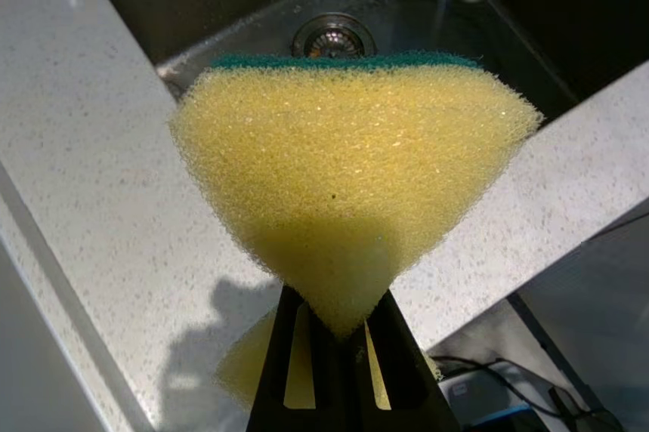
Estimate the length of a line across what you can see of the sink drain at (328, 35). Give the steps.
Actual size ~ 10.9 cm
Edges: (295, 35), (372, 35)
Size in pixels = 372 - 295 = 77 px
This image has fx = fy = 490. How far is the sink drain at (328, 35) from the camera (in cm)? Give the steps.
Depth = focal length * actual size / size in pixels = 490 * 10.9 / 77 = 69.4 cm
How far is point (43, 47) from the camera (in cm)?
42.7
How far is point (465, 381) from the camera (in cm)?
100.0
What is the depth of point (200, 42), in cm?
67.9
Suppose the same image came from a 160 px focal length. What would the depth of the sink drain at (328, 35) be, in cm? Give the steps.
Depth = focal length * actual size / size in pixels = 160 * 10.9 / 77 = 22.6 cm
